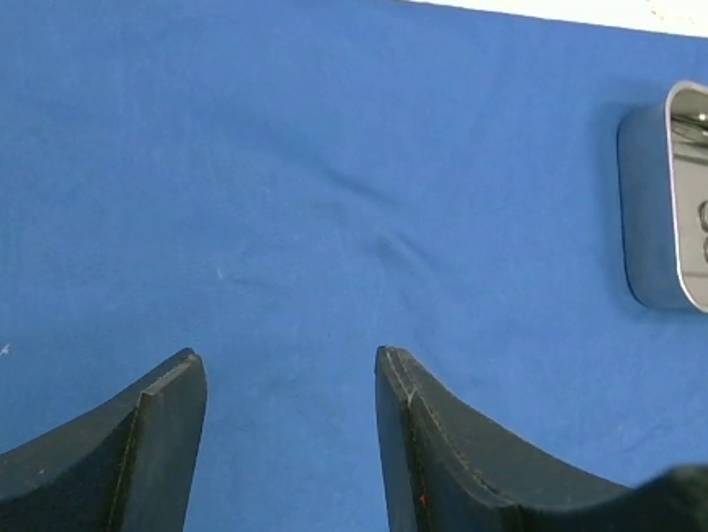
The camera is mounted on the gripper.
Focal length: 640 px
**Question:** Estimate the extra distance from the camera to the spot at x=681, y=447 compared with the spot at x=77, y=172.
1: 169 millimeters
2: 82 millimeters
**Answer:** 1

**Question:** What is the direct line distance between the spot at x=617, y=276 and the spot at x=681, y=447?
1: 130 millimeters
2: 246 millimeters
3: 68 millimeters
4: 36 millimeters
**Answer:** 1

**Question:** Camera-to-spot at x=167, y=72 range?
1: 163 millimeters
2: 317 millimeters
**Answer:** 2

